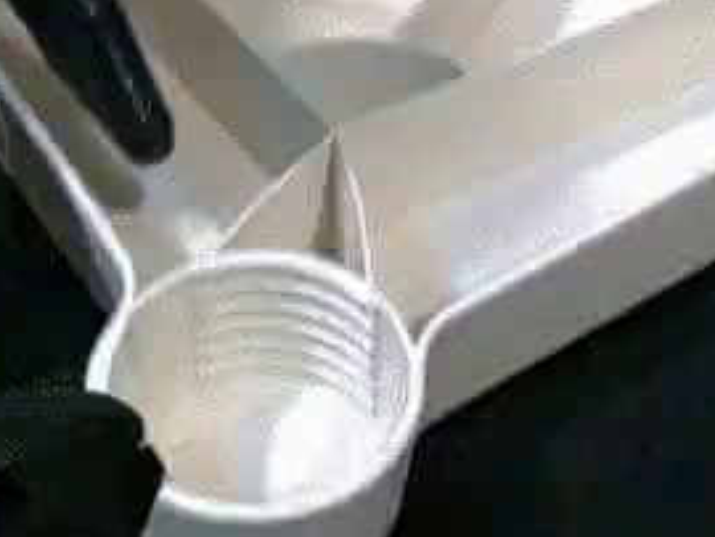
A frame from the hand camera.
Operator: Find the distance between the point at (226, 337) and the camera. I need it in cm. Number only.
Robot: 19.8
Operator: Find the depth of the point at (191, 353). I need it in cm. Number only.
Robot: 19.6
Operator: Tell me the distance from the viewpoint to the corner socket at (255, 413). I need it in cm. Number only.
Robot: 20.0
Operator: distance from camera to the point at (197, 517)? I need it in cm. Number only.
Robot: 17.8
